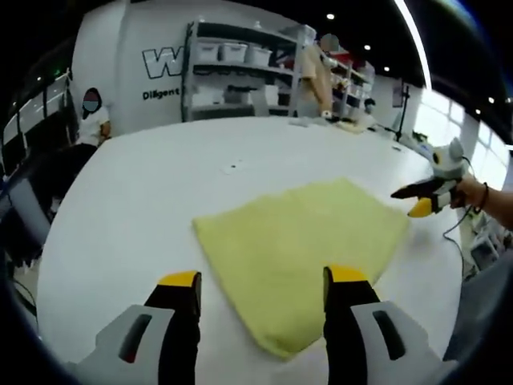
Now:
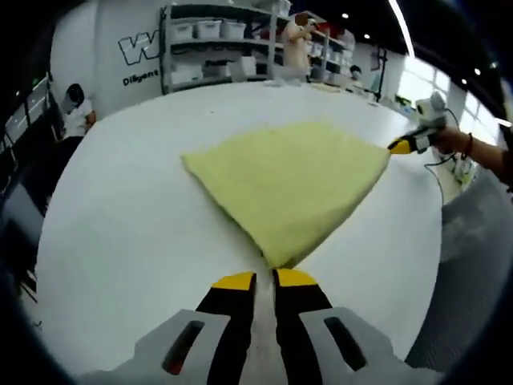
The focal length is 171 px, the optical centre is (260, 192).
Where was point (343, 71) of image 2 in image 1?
[362, 105]
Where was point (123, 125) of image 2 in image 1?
[130, 159]
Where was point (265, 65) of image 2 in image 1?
[288, 95]
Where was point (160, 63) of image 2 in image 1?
[182, 82]
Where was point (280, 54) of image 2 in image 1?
[303, 84]
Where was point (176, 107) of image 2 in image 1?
[191, 145]
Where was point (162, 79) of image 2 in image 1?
[182, 99]
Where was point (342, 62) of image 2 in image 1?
[362, 96]
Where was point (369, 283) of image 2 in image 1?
out of view
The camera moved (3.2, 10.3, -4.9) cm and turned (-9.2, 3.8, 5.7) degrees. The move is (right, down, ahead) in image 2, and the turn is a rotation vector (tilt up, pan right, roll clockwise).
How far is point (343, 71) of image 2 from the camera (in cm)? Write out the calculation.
Same point in image 1: (362, 105)
Lens distortion: too large to triangulate
Estimated depth ≈ 334.8 cm
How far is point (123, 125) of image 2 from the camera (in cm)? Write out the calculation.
Same point in image 1: (130, 159)
Lens distortion: too large to triangulate
Estimated depth ≈ 39.9 cm
